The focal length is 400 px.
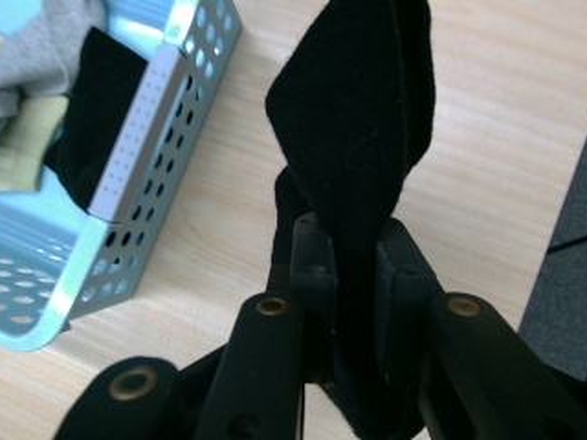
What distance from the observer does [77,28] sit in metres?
0.25

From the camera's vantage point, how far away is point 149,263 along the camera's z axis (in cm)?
25.5

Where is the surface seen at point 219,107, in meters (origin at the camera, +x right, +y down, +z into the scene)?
(-0.046, -0.071, 0.254)

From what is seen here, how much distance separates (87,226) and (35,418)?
0.17 m

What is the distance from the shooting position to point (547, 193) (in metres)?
0.22

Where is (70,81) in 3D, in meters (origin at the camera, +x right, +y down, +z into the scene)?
(-0.139, -0.087, 0.254)

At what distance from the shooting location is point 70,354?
260 mm

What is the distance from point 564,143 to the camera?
0.731 feet

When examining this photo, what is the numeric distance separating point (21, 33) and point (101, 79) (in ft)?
0.24

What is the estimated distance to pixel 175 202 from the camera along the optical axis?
0.26 meters

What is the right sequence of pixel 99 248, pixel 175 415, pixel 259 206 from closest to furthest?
pixel 175 415
pixel 99 248
pixel 259 206

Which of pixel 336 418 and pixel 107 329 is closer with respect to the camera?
pixel 336 418

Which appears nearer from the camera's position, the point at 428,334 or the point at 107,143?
the point at 428,334

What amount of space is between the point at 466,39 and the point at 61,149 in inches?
9.62

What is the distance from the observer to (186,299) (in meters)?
0.25

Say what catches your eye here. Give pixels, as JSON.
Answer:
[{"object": "sock", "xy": [354, 118]}]

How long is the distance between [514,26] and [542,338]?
0.82 metres

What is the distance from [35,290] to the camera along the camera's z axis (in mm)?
222
